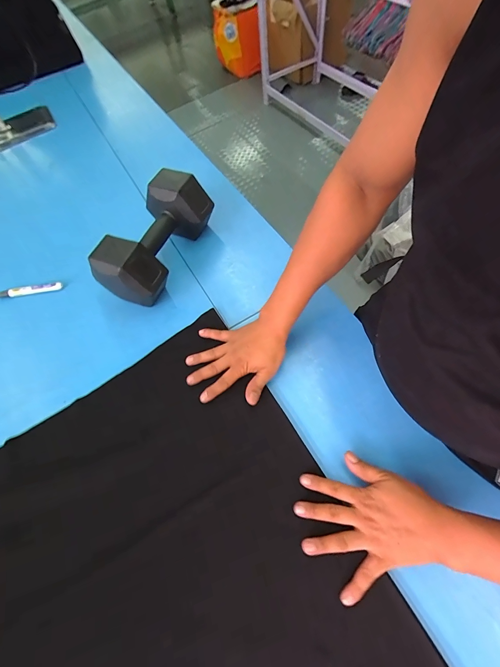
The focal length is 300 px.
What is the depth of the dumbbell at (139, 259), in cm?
59.2
